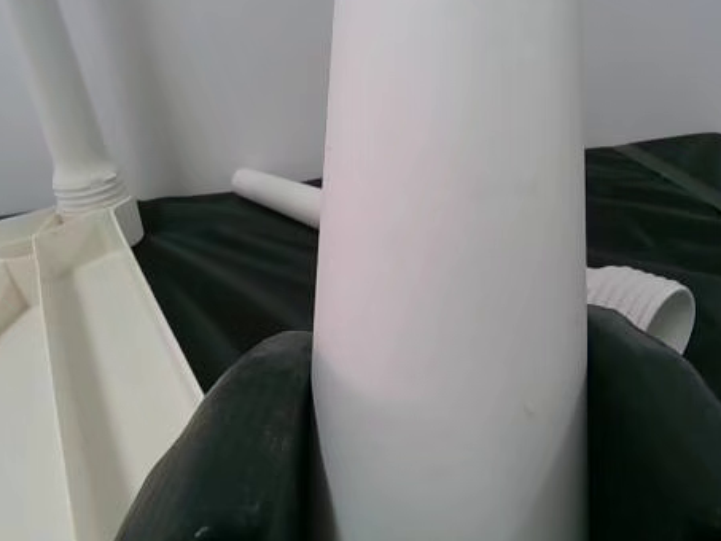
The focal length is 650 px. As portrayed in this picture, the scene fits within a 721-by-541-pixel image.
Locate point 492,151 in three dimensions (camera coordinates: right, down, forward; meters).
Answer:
(0.014, -0.013, 0.069)

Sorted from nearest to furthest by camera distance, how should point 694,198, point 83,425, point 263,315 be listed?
point 83,425, point 263,315, point 694,198

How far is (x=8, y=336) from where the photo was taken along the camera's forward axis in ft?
1.14

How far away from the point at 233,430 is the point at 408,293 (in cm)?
2.2

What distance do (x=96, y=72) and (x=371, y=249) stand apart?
51.2cm

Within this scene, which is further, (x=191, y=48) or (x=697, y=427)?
(x=191, y=48)

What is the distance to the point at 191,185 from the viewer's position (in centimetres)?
55.6

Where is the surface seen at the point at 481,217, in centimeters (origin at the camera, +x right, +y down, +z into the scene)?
(1.3, -0.6, 6.8)

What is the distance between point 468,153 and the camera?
0.07 meters

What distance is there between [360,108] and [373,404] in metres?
0.03

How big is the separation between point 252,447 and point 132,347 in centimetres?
26.4

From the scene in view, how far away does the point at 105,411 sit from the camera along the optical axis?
0.26 meters

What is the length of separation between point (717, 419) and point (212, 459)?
4.8 centimetres

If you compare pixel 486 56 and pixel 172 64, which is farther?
pixel 172 64

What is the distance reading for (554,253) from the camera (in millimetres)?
70

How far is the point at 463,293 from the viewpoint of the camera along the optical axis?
67 mm

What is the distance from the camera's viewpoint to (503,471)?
0.213 ft

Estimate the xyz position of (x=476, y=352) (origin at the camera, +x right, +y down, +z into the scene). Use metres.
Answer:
(0.012, 0.009, 0.066)

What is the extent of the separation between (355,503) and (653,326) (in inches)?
9.59

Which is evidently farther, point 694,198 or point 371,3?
point 694,198

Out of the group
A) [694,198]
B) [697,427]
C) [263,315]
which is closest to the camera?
[697,427]

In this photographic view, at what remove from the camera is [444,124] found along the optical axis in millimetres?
69

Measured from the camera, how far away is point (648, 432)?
0.06 m
